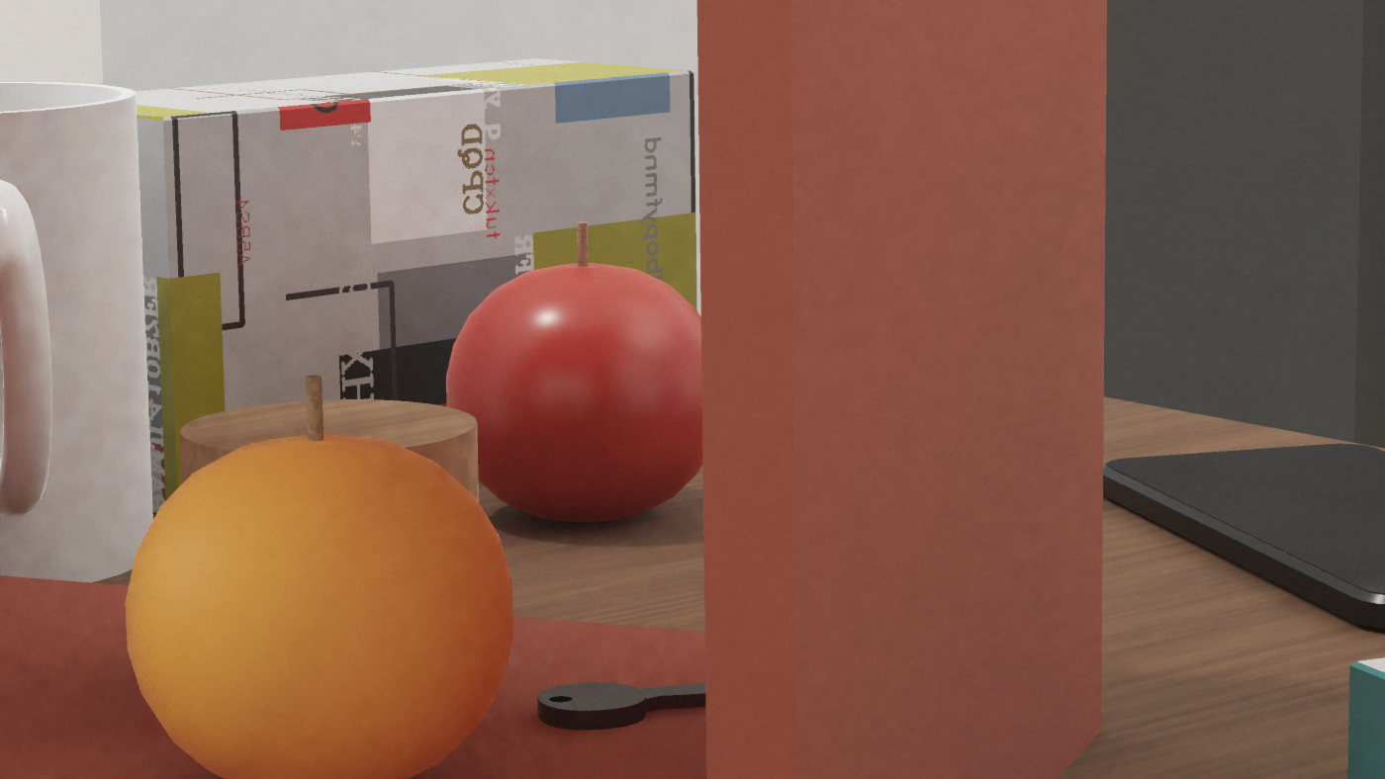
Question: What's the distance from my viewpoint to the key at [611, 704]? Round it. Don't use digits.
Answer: fifty-eight centimetres

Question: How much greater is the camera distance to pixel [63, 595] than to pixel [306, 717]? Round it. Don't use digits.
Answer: sixteen centimetres

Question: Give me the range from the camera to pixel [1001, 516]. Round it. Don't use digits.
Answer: fifty-five centimetres

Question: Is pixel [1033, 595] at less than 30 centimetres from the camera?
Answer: no

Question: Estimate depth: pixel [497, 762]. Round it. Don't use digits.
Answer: fifty-six centimetres

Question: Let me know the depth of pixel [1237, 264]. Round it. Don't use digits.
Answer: two hundred fifty-one centimetres

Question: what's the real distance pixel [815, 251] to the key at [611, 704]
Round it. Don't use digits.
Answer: fifteen centimetres

